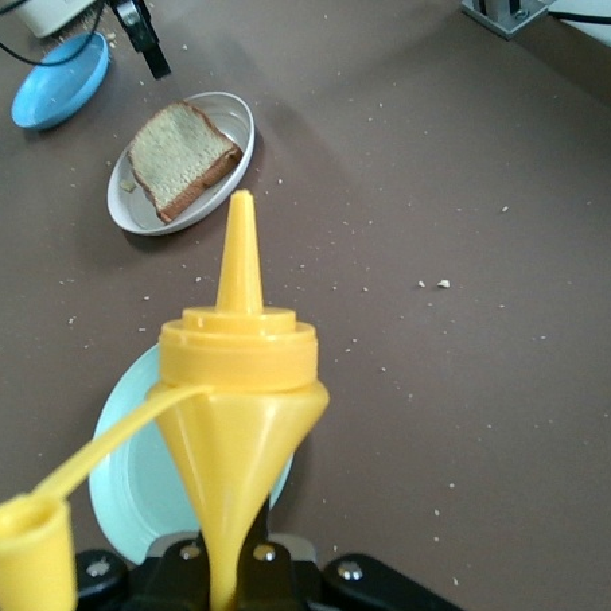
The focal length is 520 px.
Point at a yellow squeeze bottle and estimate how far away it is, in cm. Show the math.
Location: (230, 436)
Opposite edges: (163, 434), (328, 395)
Span in pixels = √((328 - 163)² + (434 - 395)²) = 170 px
Actual span ≈ 4.1 cm
Depth = focal length × actual span / span in pixels = 520 × 4.1 / 170 = 12.5 cm
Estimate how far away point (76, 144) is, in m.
0.765
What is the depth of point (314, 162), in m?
0.526
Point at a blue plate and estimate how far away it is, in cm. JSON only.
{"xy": [51, 93], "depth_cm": 85.5}
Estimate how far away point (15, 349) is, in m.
0.614
